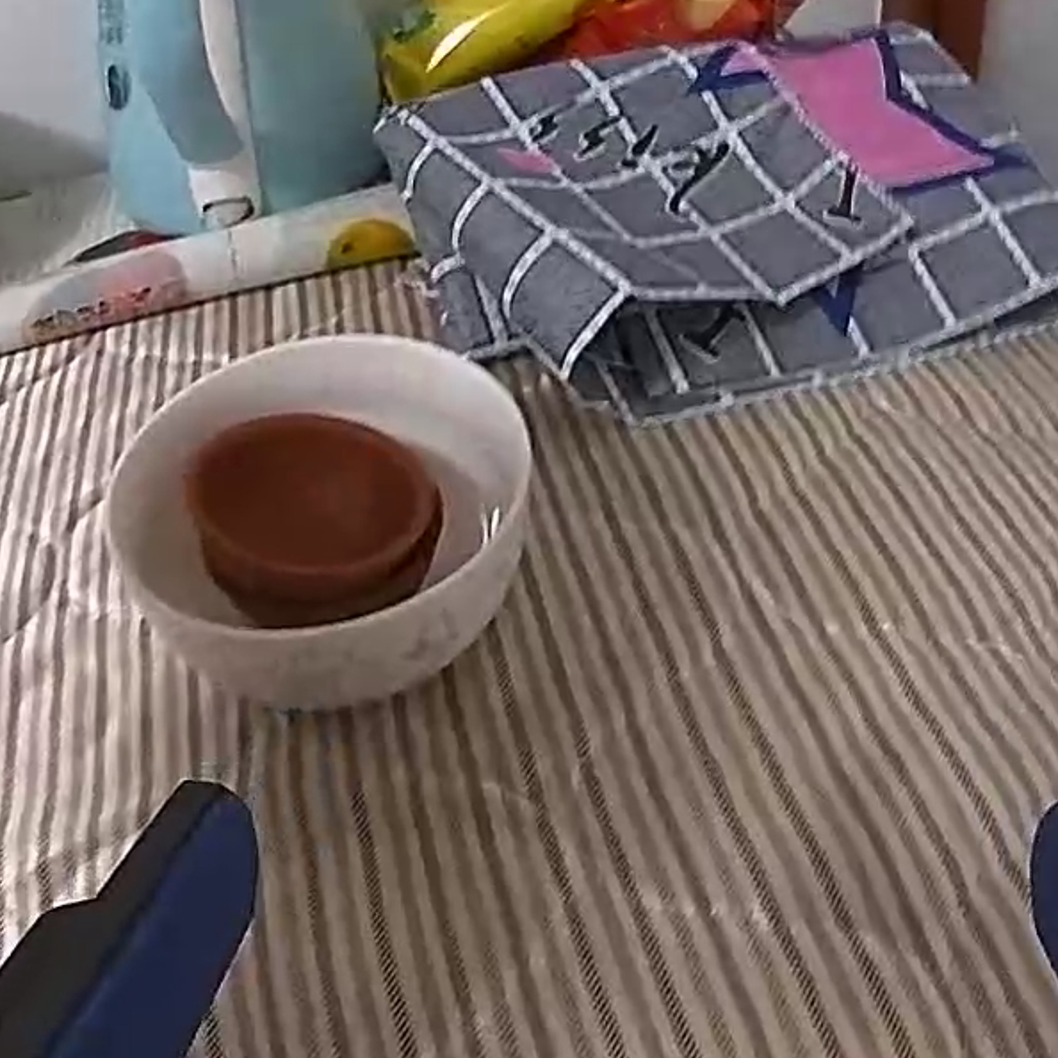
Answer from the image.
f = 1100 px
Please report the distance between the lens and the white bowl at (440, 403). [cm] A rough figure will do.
It's roughly 33 cm from the lens.

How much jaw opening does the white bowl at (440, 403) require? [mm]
117 mm, roughly.

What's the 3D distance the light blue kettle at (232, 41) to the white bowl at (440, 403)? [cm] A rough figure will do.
Best guess: 22 cm.

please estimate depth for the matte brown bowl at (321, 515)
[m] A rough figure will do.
The depth is 0.30 m.

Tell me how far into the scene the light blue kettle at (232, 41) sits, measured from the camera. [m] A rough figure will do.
Close to 0.42 m.

